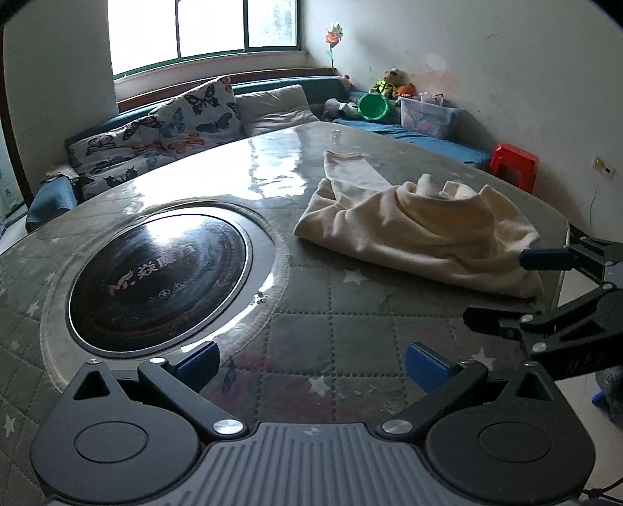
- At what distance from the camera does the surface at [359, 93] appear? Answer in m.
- ~2.199 metres
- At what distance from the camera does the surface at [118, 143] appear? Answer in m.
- ~1.287 metres
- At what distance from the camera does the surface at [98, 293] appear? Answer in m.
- ~0.264 metres
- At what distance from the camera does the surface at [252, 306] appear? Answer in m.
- ~0.248 metres
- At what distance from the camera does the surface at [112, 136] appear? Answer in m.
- ~1.260 metres
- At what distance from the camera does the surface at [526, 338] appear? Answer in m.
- ~0.110 metres
